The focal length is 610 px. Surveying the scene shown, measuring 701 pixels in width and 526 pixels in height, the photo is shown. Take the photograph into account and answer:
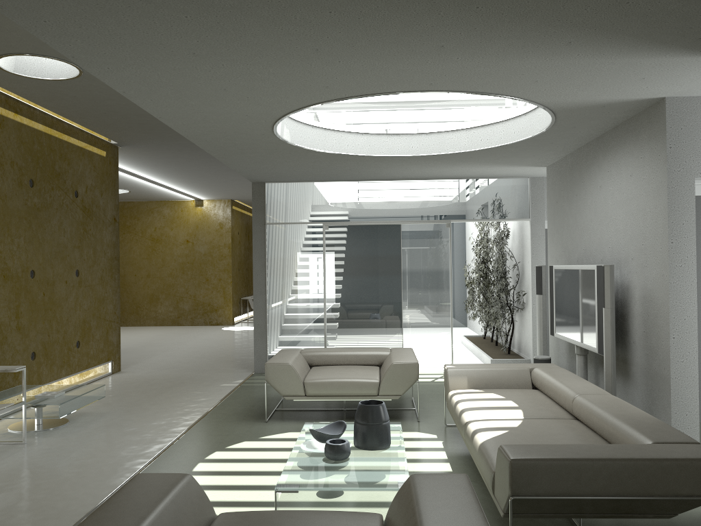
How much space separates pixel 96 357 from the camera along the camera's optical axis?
8.17 metres

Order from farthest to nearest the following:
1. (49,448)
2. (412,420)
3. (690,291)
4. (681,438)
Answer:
(412,420) > (49,448) > (690,291) > (681,438)

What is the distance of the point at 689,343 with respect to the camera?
4455 mm

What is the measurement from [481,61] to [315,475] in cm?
271

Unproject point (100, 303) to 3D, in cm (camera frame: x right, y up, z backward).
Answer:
(-342, -56, -832)

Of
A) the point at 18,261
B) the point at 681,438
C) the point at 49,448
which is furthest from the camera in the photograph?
the point at 18,261

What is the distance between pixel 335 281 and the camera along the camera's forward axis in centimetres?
852

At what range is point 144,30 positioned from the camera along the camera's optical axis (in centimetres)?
310

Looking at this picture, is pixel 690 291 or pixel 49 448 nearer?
pixel 690 291

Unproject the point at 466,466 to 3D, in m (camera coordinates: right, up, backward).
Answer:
(0.86, -1.50, -4.48)

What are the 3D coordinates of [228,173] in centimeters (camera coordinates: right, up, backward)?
(-234, 171, -1161)

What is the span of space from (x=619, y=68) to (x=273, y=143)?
10.7ft

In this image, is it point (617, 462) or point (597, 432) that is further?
point (597, 432)

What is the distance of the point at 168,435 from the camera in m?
5.40

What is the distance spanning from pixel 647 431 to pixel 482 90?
95.6 inches

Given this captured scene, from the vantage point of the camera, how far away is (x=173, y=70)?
3.72 meters

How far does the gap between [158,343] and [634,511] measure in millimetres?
10655

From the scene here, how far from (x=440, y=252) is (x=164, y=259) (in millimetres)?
9651

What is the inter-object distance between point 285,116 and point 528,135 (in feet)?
7.92

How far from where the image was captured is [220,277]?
15838 mm

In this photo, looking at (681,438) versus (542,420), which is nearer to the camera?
(681,438)

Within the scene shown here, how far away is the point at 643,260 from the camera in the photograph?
16.0 ft

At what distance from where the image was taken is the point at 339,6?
9.34 ft
